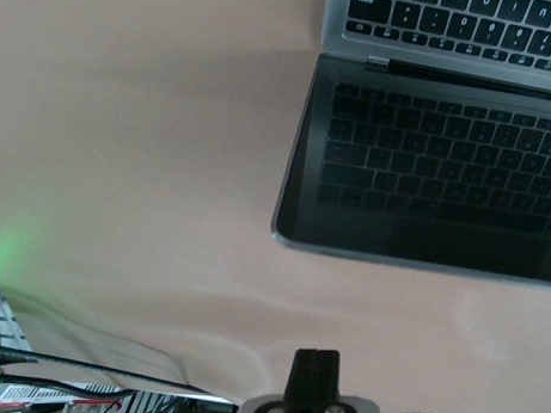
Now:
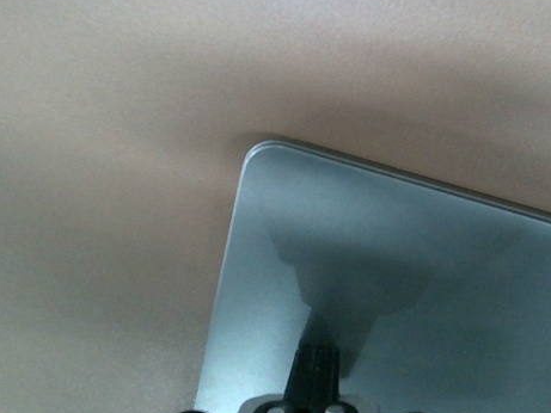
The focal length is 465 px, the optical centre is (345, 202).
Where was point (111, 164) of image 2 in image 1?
out of view
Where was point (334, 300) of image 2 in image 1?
out of view
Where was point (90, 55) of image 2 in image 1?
out of view
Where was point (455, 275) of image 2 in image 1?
out of view
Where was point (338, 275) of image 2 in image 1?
out of view
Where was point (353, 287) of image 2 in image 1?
out of view
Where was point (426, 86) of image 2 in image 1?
out of view
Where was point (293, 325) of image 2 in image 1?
out of view
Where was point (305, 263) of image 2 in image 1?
out of view
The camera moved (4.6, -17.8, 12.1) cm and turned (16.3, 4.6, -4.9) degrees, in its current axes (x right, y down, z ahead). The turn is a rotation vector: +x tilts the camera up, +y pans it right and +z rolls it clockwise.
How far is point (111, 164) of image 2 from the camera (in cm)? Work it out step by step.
Same point in image 1: out of view, so can't triangulate
Depth by eye ≈ 14.1 cm
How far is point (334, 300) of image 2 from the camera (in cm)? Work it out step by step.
Same point in image 1: out of view, so can't triangulate
Depth by eye ≈ 15.3 cm
